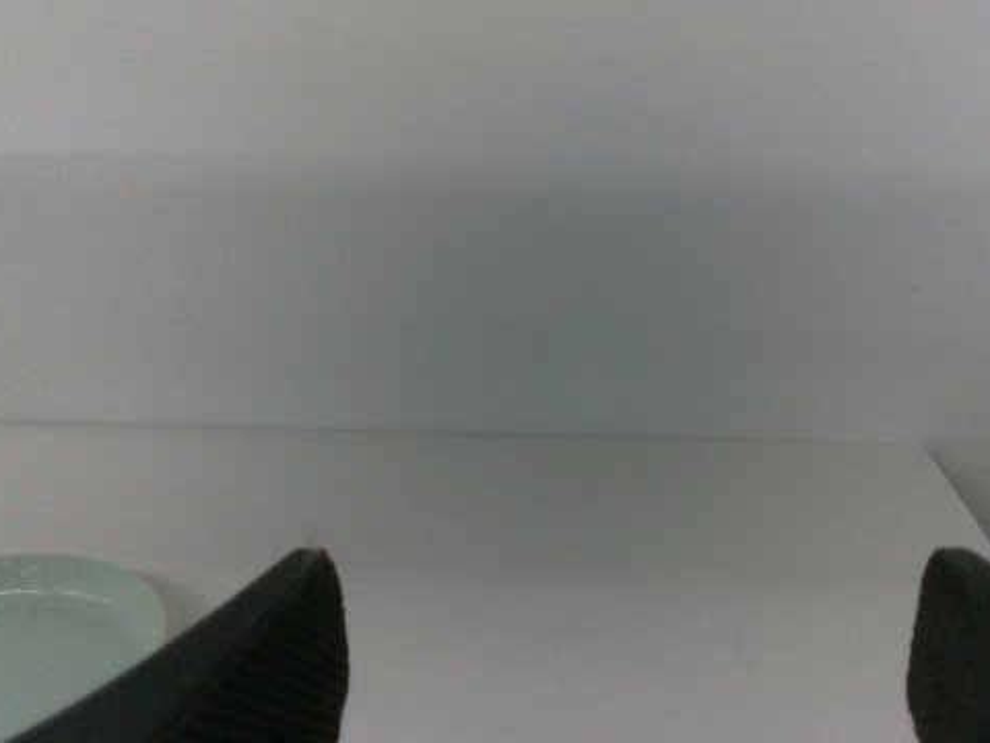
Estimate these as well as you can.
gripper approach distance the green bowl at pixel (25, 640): 26.0 cm
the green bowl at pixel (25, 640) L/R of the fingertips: left
